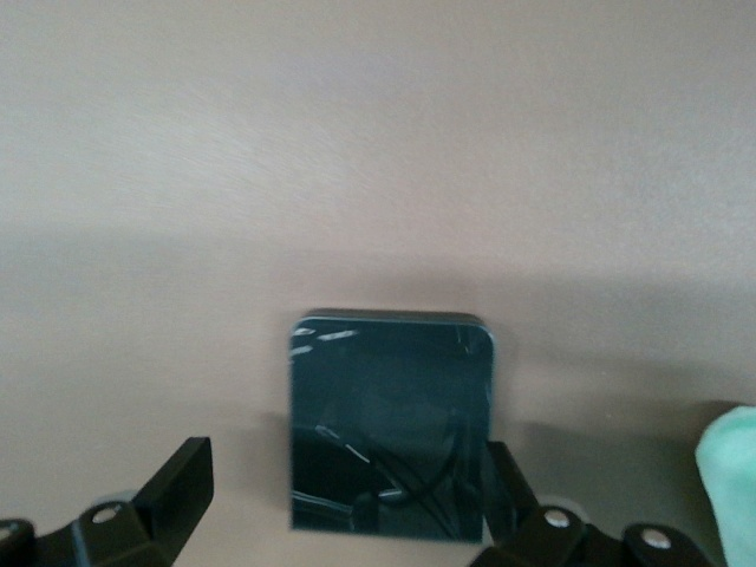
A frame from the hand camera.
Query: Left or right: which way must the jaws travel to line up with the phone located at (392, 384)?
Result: Right.
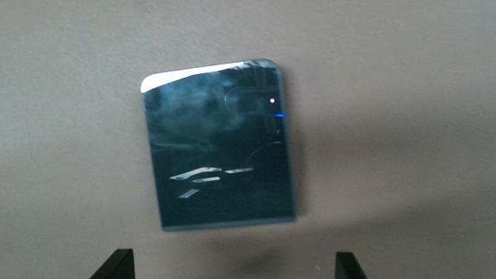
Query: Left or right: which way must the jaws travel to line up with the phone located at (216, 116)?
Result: Left.
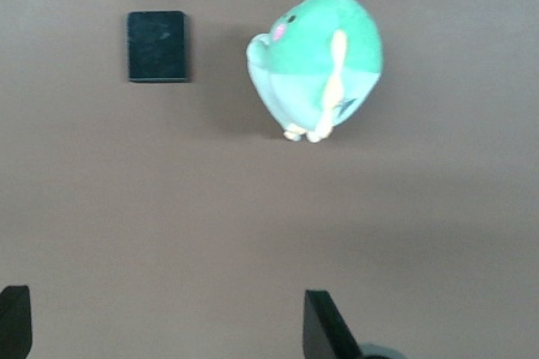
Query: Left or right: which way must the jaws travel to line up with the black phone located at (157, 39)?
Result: Left.
